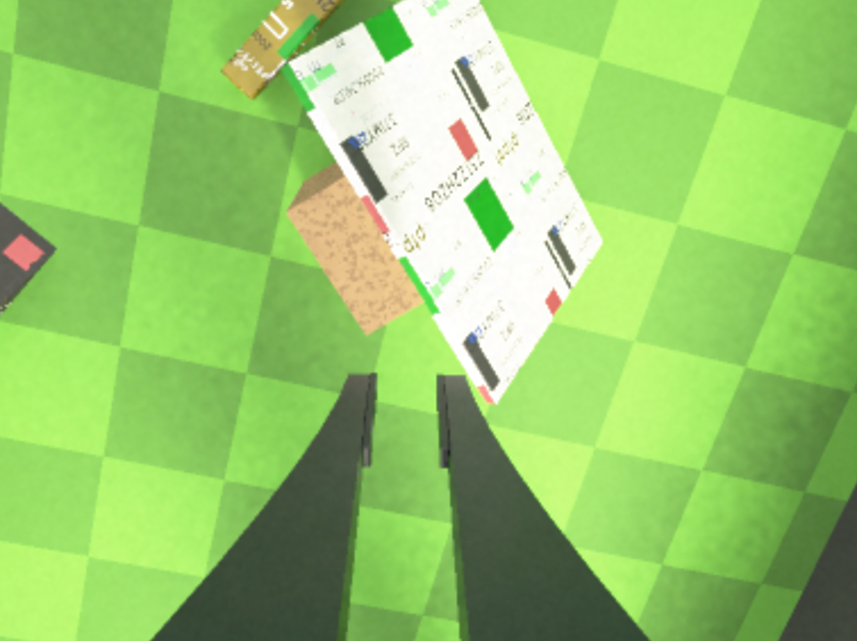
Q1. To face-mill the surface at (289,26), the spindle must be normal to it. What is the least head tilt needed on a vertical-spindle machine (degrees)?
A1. 0 degrees

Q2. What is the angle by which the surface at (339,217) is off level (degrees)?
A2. 0 degrees

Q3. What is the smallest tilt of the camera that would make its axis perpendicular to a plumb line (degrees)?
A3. 70 degrees

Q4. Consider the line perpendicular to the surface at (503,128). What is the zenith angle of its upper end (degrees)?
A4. 51 degrees

